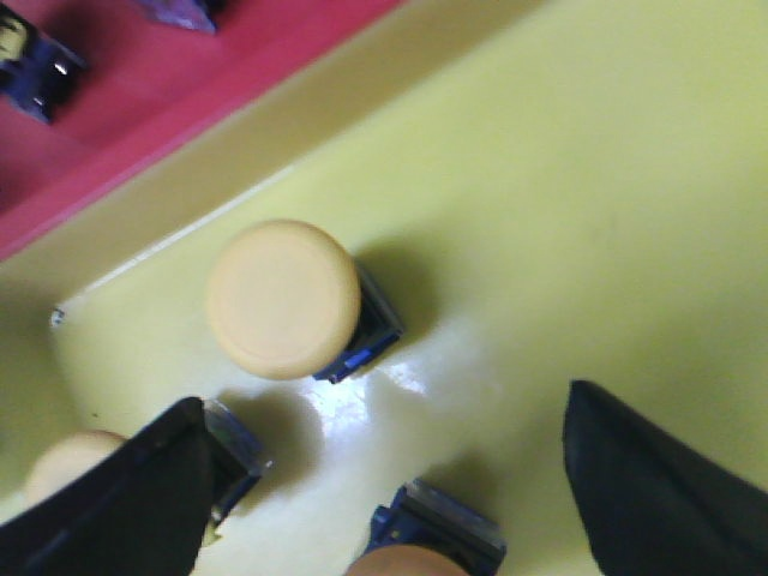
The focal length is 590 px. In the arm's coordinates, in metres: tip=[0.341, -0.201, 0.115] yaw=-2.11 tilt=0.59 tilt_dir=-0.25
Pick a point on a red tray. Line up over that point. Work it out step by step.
Red tray: at (161, 83)
Going straight down, the gripper lands at: (445, 419)
Error right in the image: about -0.105 m
Error up in the image: about 0.131 m
Image right, in the arm's axes = (cos(yaw), sin(yaw)) = (cos(-2.11), sin(-2.11)) = (-0.513, -0.858)
Image up, in the arm's axes = (-sin(yaw), cos(yaw)) = (0.858, -0.513)
Move = error right * image right + error up * image up = -0.105 * (-0.513, -0.858) + 0.131 * (0.858, -0.513) = (0.166, 0.023) m
Goal = tip + move = (0.341, -0.201) + (0.166, 0.023) = (0.507, -0.178) m
Length of the move = sqrt(0.166^2 + 0.023^2) = 0.168 m
Lined up before the move (within 0.02 m)? 0.168 >= 0.02, so no
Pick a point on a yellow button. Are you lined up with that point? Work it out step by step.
Yellow button: at (283, 288)
Going straight down, the gripper lands at: (445, 419)
Error right in the image: about -0.029 m
Error up in the image: about 0.034 m
Image right, in the arm's axes = (cos(yaw), sin(yaw)) = (cos(-2.11), sin(-2.11)) = (-0.513, -0.858)
Image up, in the arm's axes = (-sin(yaw), cos(yaw)) = (0.858, -0.513)
Move = error right * image right + error up * image up = -0.029 * (-0.513, -0.858) + 0.034 * (0.858, -0.513) = (0.044, 0.007) m
Goal = tip + move = (0.341, -0.201) + (0.044, 0.007) = (0.385, -0.194) m
Length of the move = sqrt(0.044^2 + 0.007^2) = 0.045 m
Lined up (within 0.02 m)? 0.045 >= 0.02, so no
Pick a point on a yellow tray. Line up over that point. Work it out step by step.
Yellow tray: at (543, 171)
Going straight down, the gripper lands at: (445, 419)
Error right in the image: about 0.039 m
Error up in the image: about 0.086 m
Image right, in the arm's axes = (cos(yaw), sin(yaw)) = (cos(-2.11), sin(-2.11)) = (-0.513, -0.858)
Image up, in the arm's axes = (-sin(yaw), cos(yaw)) = (0.858, -0.513)
Move = error right * image right + error up * image up = 0.039 * (-0.513, -0.858) + 0.086 * (0.858, -0.513) = (0.054, -0.078) m
Goal = tip + move = (0.341, -0.201) + (0.054, -0.078) = (0.395, -0.279) m
Length of the move = sqrt(0.054^2 + (-0.078)^2) = 0.095 m
Lined up before the move (within 0.02 m)? 0.095 >= 0.02, so no
